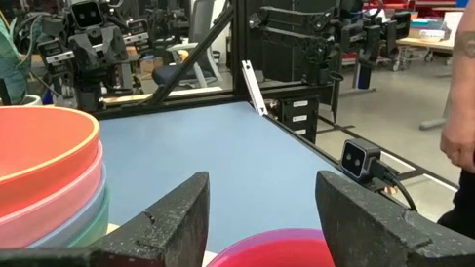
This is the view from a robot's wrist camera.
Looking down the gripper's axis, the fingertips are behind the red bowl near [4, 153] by 13.4 centimetres.
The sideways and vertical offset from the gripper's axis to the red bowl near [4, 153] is 19.6 centimetres left and 4.8 centimetres down.
